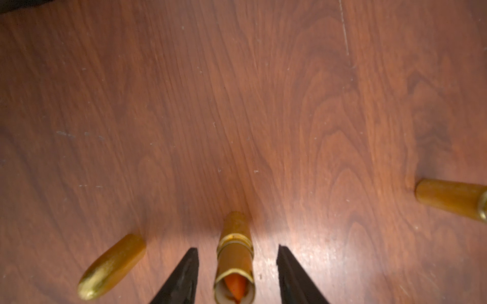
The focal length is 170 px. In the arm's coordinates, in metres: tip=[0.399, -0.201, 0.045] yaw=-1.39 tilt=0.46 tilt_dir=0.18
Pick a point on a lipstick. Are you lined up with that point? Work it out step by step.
Lipstick: at (234, 263)
Spot straight below the gripper: (240, 253)
Offset right in the image ≈ -0.002 m
Offset up in the image ≈ 0.009 m, ignoring height (the point only appears below the landing spot because of the viewpoint)
Image right, in the arm's axes = (cos(yaw), sin(yaw)) = (cos(-1.39), sin(-1.39)) = (0.180, -0.984)
Image up, in the arm's axes = (-sin(yaw), cos(yaw)) = (0.984, 0.180)
Move = offset right × image right + offset up × image up = -0.002 × (0.180, -0.984) + 0.009 × (0.984, 0.180) = (0.008, 0.004) m
New position = tip + move = (0.399, -0.201) + (0.008, 0.004) = (0.407, -0.197) m
Distance to move = √(0.008² + 0.004²) = 0.009 m
Lined up (within 0.02 m)? 0.009 < 0.02, so yes
